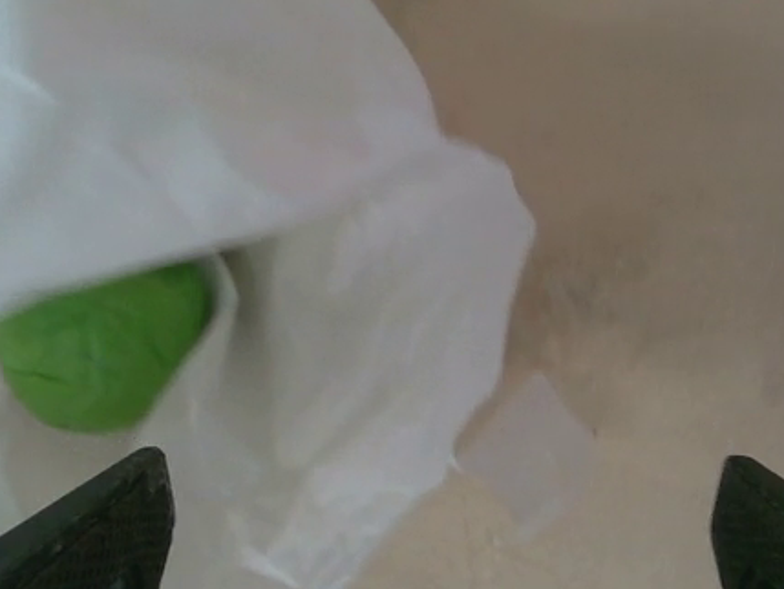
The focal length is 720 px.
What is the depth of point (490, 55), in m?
0.23
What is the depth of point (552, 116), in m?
0.21
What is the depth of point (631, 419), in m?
0.18
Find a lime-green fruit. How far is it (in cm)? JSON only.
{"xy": [90, 353], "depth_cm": 21.7}
